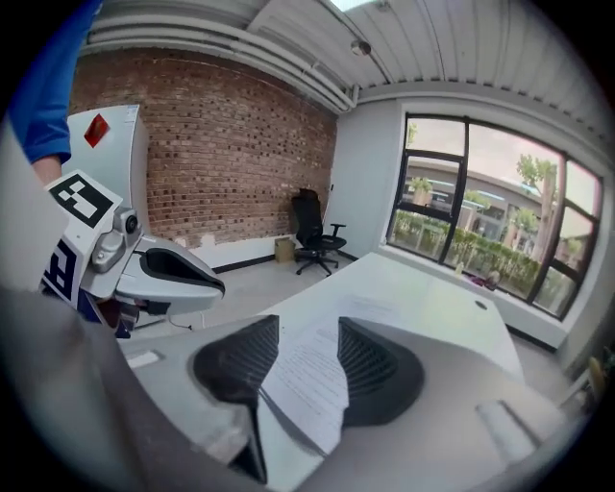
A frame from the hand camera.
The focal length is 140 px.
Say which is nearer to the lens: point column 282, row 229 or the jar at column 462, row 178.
Jar not visible

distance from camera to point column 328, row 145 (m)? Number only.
2.17

